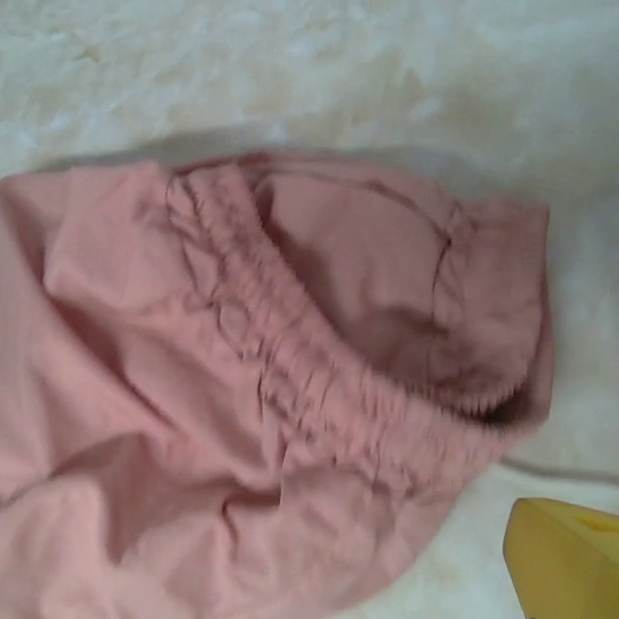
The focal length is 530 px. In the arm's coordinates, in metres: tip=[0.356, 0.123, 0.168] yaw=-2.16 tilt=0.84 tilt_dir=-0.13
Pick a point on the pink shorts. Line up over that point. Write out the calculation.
Pink shorts: pixel (223, 382)
Going straight down, the gripper lands at: (380, 502)
Offset right in the picture: about -0.069 m
Offset up in the picture: about 0.050 m
Picture right, in the arm's axes = (cos(yaw), sin(yaw)) = (cos(-2.16), sin(-2.16)) = (-0.556, -0.831)
Picture up, in the arm's axes = (-sin(yaw), cos(yaw)) = (0.831, -0.556)
Move = offset right * picture right + offset up * picture up = -0.069 * (-0.556, -0.831) + 0.050 * (0.831, -0.556) = (0.080, 0.030) m
Target = tip + move = (0.356, 0.123) + (0.080, 0.030) = (0.436, 0.153) m
Length of the move = sqrt(0.080^2 + 0.030^2) = 0.085 m
Already lined up (within 0.02 m)? 0.085 >= 0.02, so no
